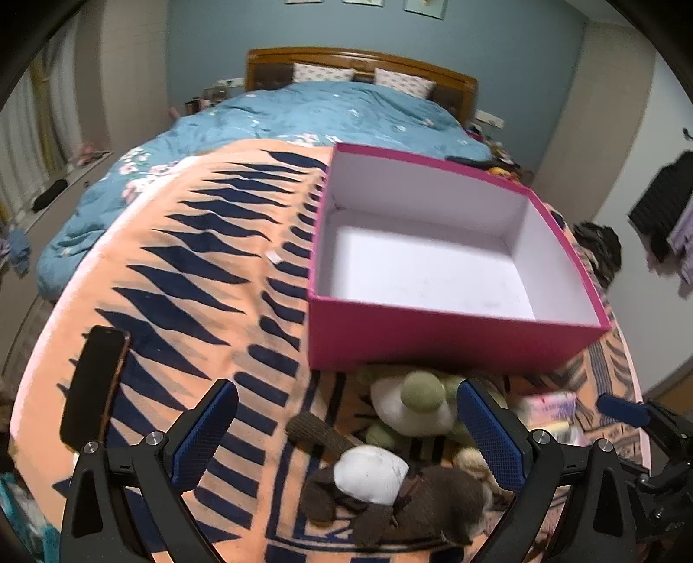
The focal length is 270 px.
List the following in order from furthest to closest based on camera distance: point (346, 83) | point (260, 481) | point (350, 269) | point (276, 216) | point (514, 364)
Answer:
point (346, 83) → point (276, 216) → point (350, 269) → point (514, 364) → point (260, 481)

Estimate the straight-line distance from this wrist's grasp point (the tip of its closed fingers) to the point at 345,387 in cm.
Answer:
10.3

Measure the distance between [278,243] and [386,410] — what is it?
0.756 ft

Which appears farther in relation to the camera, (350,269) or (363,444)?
(350,269)

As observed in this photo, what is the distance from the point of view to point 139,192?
51.8cm

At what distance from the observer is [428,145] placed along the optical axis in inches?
40.94

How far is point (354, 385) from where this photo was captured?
0.751 feet

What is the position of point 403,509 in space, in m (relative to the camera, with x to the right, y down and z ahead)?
(0.035, 0.129, 0.131)

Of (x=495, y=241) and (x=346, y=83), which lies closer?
(x=495, y=241)

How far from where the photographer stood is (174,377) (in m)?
0.203

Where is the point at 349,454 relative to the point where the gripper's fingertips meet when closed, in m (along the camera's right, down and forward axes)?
(0.001, 0.063, 0.026)

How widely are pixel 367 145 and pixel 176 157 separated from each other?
93.4 centimetres

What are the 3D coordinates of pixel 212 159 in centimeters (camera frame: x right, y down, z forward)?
(-29.5, -31.7, 46.0)

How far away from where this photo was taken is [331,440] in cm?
17.6

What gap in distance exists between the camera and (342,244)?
12.65 inches

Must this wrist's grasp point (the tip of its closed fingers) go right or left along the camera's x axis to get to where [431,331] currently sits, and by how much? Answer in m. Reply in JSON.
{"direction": "right", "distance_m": 0.054}

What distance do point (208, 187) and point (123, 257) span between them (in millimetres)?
191

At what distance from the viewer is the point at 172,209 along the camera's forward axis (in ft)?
1.120

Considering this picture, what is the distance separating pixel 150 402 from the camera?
0.602 ft

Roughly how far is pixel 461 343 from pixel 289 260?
207 mm

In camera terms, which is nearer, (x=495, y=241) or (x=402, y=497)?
(x=402, y=497)

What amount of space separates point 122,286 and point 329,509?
13.26 inches

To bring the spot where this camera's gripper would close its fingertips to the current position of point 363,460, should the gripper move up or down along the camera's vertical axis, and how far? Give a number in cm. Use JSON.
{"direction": "down", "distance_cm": 6.4}

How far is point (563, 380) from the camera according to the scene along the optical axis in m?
0.250

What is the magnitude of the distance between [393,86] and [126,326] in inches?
76.03

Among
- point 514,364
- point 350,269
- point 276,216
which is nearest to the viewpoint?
point 514,364

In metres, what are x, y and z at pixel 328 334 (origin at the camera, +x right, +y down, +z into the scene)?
(-0.013, 0.019, 0.176)
